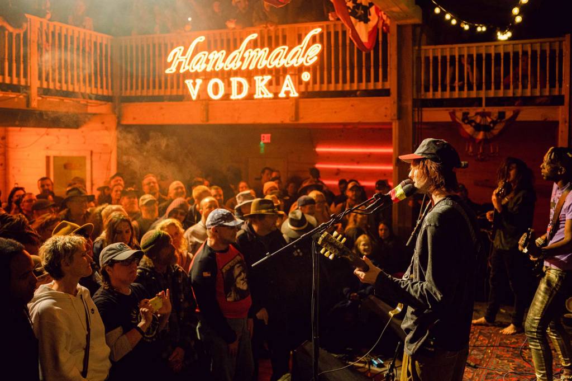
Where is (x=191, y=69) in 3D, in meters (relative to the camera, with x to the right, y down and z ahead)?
(-2.05, -2.63, 12.22)

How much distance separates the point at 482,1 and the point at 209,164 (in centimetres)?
1127

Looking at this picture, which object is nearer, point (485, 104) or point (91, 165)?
point (485, 104)

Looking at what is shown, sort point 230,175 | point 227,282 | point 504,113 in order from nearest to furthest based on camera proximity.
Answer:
point 227,282 < point 504,113 < point 230,175

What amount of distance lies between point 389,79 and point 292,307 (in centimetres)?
626

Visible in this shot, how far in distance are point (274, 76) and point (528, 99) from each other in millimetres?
4989

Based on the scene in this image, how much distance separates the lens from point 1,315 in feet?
8.68

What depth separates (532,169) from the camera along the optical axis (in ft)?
43.0

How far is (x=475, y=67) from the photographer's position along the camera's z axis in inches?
410

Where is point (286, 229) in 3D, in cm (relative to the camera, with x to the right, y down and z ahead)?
(0, 49, 699)

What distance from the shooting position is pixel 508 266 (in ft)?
24.3

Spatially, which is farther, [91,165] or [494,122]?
[91,165]

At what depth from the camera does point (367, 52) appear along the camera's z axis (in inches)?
432

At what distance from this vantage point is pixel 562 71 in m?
10.0

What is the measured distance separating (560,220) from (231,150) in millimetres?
11991

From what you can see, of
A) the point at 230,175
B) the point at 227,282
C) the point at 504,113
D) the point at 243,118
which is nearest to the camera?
the point at 227,282

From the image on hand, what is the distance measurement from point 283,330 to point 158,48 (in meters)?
8.96

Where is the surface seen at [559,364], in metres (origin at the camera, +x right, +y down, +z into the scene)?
(2.93, 1.86, 6.01)

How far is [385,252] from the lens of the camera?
810 cm

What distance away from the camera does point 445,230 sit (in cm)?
298

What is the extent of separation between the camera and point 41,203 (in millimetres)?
7355

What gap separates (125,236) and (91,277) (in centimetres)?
66

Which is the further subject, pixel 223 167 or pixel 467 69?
pixel 223 167
